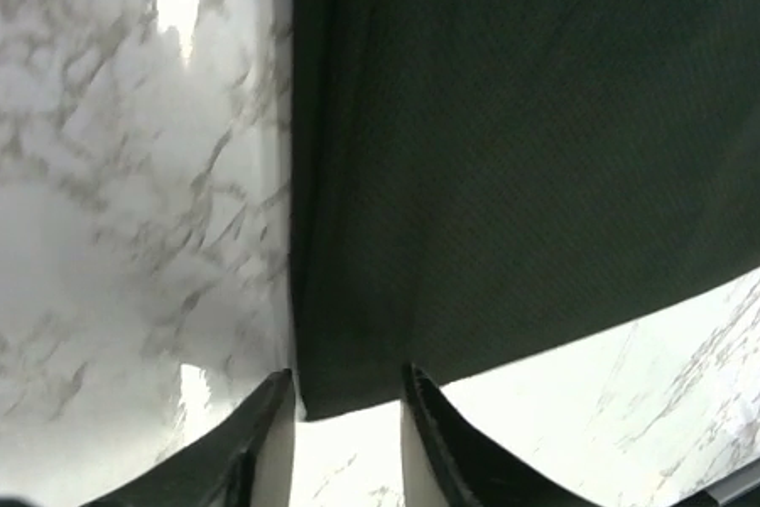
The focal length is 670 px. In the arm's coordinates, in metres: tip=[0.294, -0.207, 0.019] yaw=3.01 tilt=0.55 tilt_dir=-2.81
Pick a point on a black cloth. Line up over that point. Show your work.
Black cloth: pixel (575, 107)
Spot straight below the gripper: (324, 362)
Offset right in the picture ≈ 0.064 m
Offset up in the picture ≈ 0.050 m
Picture right, in the arm's axes = (cos(yaw), sin(yaw)) = (cos(3.01), sin(3.01)) = (-0.991, 0.131)
Picture up, in the arm's axes = (-sin(yaw), cos(yaw)) = (-0.131, -0.991)
Move = offset right * picture right + offset up * picture up = 0.064 * (-0.991, 0.131) + 0.050 * (-0.131, -0.991) = (-0.070, -0.041) m
Target = tip + move = (0.294, -0.207) + (-0.070, -0.041) = (0.224, -0.248) m
Length of the move = sqrt((-0.070)^2 + (-0.041)^2) = 0.081 m
Lined up before the move (within 0.02 m)? 0.081 >= 0.02, so no
